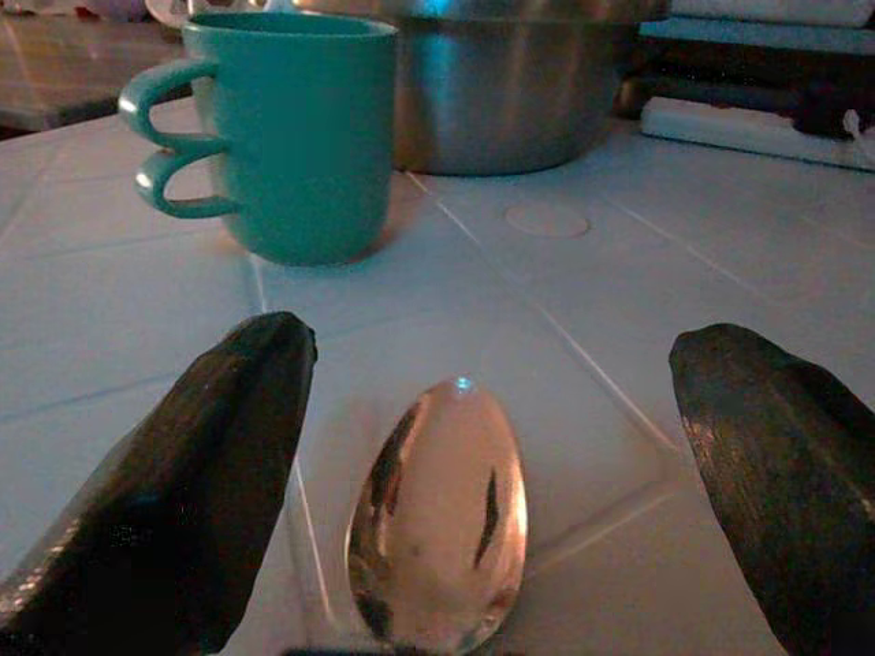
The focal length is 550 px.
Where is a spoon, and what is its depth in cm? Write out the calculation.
Location: (438, 506)
Edge pixels: (361, 490), (527, 542)
Span in pixels = √((527 − 361)² + (542 − 490)²) = 174 px
Actual span ≈ 3.9 cm
Depth = focal length × actual span / span in pixels = 550 × 3.9 / 174 = 12.3 cm
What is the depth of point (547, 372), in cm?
18.6
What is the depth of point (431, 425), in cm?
14.1
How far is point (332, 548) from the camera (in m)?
0.125
